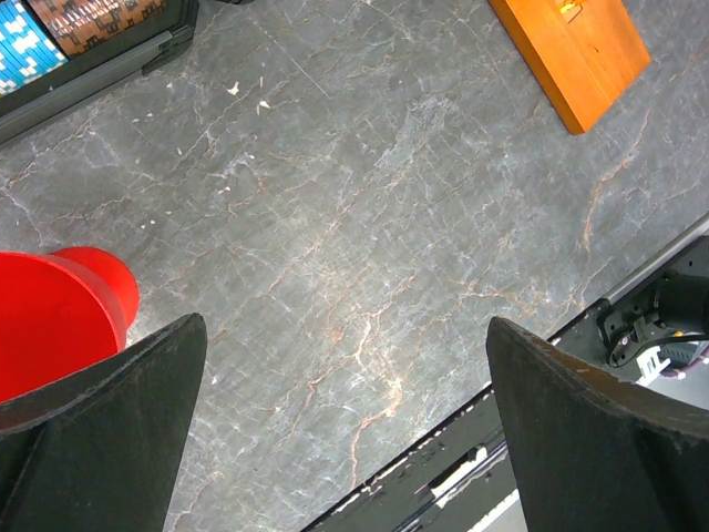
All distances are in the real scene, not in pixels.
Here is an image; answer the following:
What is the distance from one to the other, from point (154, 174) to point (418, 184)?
220mm

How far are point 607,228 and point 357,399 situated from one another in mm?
331

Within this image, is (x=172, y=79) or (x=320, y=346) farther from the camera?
(x=320, y=346)

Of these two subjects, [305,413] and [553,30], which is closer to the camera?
[305,413]

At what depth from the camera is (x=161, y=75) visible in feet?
1.136

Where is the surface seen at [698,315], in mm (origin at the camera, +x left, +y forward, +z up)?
(-360, 497, -52)

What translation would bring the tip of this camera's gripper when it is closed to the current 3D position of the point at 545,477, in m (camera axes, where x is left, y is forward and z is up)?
(-0.044, -0.046, -0.027)

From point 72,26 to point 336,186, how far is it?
209 millimetres

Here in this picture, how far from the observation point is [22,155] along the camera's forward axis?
1.048 feet

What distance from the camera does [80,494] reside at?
0.079 meters

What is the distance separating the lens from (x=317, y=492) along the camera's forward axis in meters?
0.421

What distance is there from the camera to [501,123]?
1.502 feet

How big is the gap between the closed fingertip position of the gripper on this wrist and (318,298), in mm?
259

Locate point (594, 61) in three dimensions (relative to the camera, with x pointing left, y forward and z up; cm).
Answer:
(-23.5, 46.6, 20.0)

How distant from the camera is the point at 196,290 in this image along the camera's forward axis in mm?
369

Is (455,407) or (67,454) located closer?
(67,454)

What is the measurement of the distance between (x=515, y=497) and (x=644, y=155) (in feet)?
1.313

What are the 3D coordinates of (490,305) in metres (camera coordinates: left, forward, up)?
(-0.134, 0.472, -0.039)

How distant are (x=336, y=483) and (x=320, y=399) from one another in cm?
8.2

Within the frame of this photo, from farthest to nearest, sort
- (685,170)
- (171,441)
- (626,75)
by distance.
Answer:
(685,170) → (626,75) → (171,441)

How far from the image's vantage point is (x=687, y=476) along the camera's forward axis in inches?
2.38

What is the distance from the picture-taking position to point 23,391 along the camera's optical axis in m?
0.203

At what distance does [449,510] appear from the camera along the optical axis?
1.551 feet

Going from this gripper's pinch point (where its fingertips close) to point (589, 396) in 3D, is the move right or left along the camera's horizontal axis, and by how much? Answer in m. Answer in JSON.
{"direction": "right", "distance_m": 0.045}

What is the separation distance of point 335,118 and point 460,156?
0.412ft

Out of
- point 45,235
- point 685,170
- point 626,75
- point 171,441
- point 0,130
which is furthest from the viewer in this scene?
point 685,170

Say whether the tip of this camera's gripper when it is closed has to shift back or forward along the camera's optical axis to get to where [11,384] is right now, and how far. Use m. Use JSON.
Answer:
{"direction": "forward", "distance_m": 0.053}
